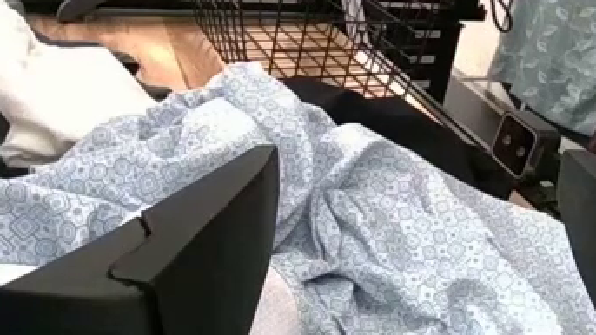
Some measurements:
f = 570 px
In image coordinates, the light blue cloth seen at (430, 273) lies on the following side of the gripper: right.
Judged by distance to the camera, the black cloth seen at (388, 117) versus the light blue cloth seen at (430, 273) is farther.
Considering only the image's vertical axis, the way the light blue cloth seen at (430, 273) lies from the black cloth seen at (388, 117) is down.
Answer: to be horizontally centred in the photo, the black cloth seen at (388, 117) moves left.
